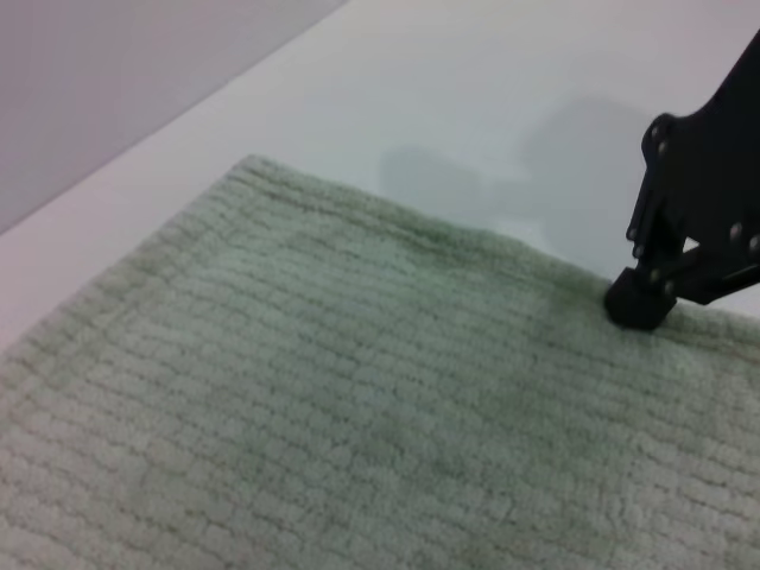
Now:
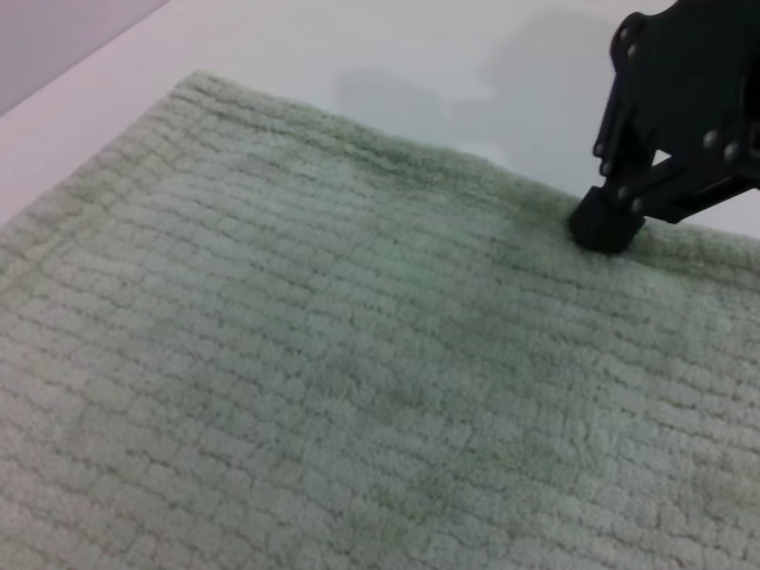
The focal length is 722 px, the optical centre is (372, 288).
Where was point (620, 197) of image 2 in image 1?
[653, 279]
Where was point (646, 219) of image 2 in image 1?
[678, 299]
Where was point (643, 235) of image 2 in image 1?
[674, 313]
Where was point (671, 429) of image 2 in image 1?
[703, 506]
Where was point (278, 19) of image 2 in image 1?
[324, 106]
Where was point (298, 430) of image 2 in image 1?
[345, 496]
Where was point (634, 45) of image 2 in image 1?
[664, 143]
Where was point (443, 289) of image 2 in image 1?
[481, 363]
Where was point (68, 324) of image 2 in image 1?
[131, 389]
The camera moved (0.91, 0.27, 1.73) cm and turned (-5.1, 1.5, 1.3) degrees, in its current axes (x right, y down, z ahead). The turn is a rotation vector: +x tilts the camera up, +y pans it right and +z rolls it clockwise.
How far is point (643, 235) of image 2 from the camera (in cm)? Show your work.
Match in image 1: (674, 313)
Lens distortion: small
Corrected for the turn = (674, 313) rotated by (5.1, -1.5, -1.3) degrees = (652, 242)
Disparity in x = 652 - 643 = 9 px, too small to triangulate
Estimated depth ≈ 27.7 cm
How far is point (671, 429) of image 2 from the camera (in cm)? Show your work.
Match in image 1: (703, 506)
Lens distortion: small
Corrected for the turn = (703, 506) rotated by (5.1, -1.5, -1.3) degrees = (677, 428)
Disparity in x = 677 - 671 = 6 px, too small to triangulate
Estimated depth ≈ 22.9 cm
